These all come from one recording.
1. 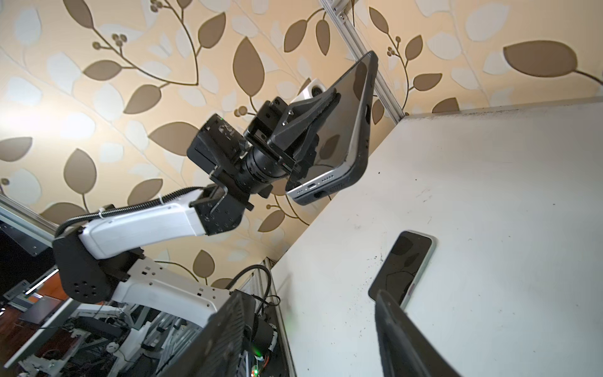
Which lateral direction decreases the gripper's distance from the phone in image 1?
Right.
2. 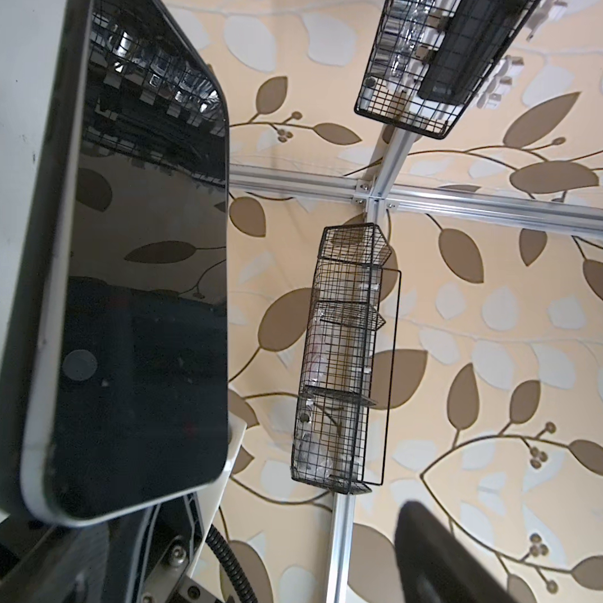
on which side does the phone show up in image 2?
Left.
